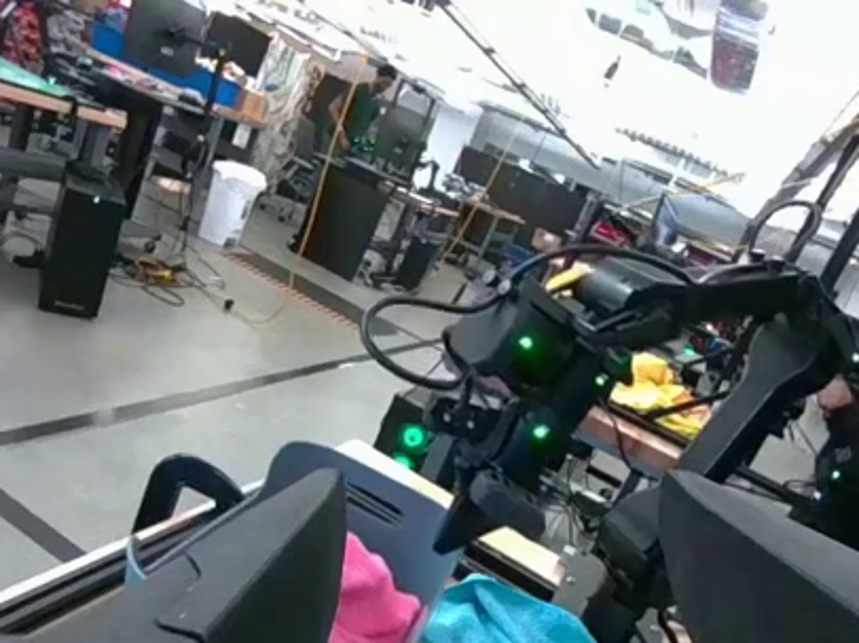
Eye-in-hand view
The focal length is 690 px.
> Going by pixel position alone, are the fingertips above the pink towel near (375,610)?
yes
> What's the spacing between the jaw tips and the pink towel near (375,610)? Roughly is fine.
44 centimetres
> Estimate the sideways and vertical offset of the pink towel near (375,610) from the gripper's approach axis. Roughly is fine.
left 7 centimetres; down 28 centimetres
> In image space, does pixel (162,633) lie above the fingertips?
no
